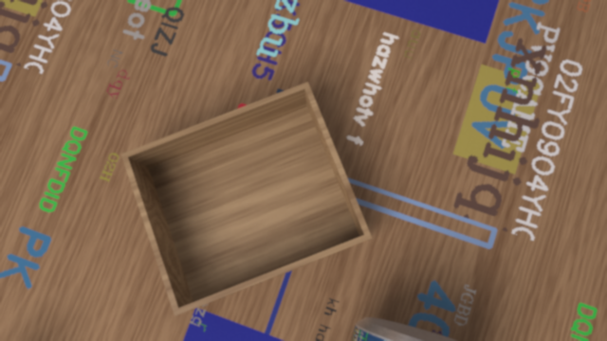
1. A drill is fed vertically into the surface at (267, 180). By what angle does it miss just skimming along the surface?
90 deg.
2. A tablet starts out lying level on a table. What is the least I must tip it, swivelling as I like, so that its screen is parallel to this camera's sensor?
10 deg.
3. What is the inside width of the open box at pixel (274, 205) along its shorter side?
9 cm.
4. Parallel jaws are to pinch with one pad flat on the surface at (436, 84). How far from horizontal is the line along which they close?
90 deg.
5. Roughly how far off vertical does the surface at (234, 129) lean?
1 deg.
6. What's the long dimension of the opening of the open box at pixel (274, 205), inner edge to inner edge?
11 cm.
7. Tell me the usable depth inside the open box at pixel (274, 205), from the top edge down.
4 cm.
